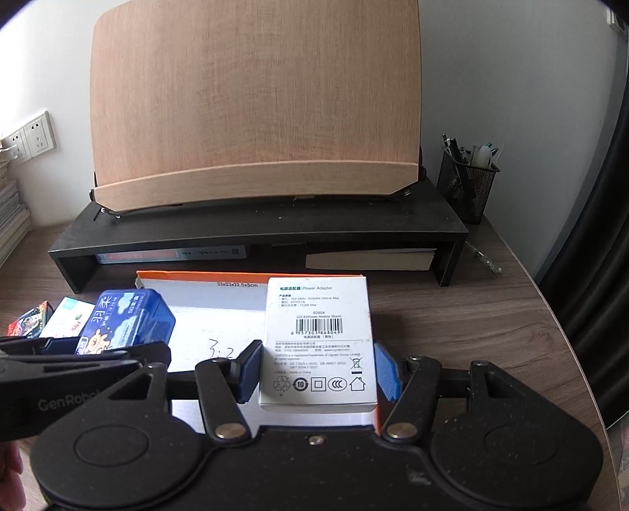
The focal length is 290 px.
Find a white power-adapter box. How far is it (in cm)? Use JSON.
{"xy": [318, 342], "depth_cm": 13.4}
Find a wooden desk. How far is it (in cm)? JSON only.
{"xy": [471, 314], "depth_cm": 28.1}
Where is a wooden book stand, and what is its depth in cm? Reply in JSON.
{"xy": [256, 118], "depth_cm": 26.2}
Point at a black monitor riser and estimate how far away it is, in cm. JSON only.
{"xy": [260, 232], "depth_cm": 26.0}
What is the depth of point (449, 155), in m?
0.362
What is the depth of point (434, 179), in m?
0.447
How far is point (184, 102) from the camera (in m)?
0.248
